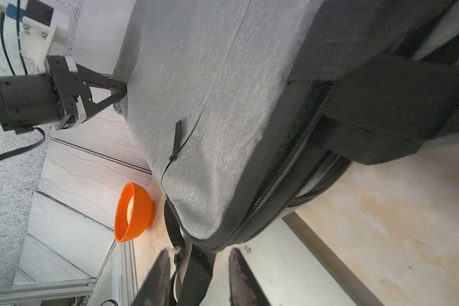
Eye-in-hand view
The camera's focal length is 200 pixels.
Operator: how much do we shift the wrist sideways to center the fingers on the orange bowl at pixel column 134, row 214
(in millimeters) No need to be exact. Reply in plain English.
Robot: Just about 128 mm left.
Operator: The black strap within 270 mm of the fingers' ends?
Robot: Yes.
Operator: From the fingertips, how far forward (along the gripper axis) is the orange bowl, in millimeters? No need to be exact. Reply in plain English.
Robot: Around 214 mm forward.
